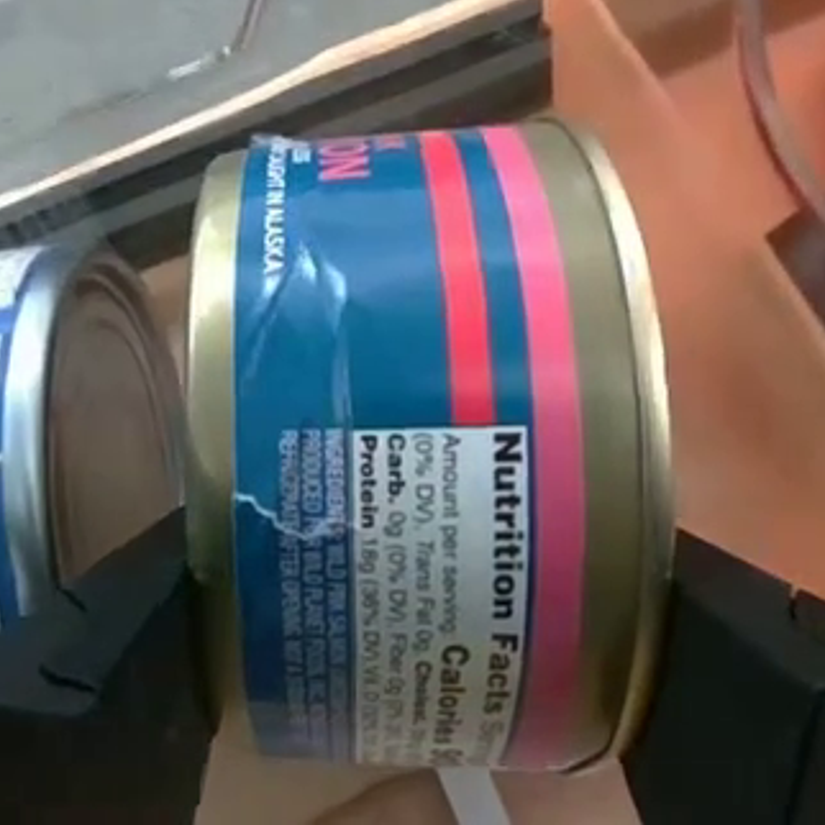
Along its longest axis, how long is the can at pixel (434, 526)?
6.9 cm
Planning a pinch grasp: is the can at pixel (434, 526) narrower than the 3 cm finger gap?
no
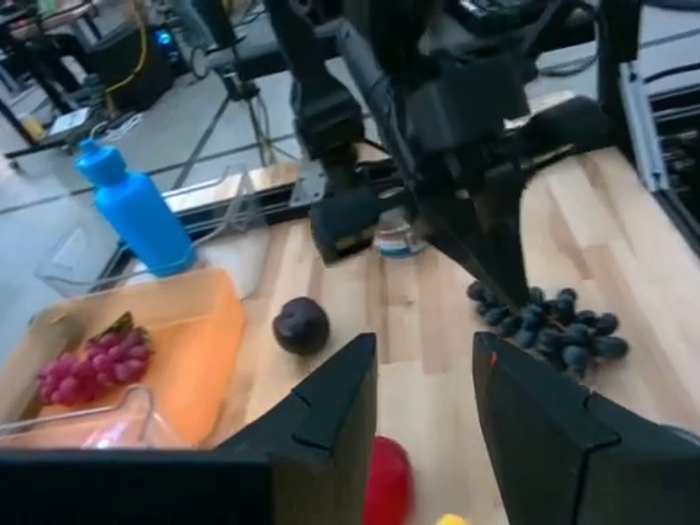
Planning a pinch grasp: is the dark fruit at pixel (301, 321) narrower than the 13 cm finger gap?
yes
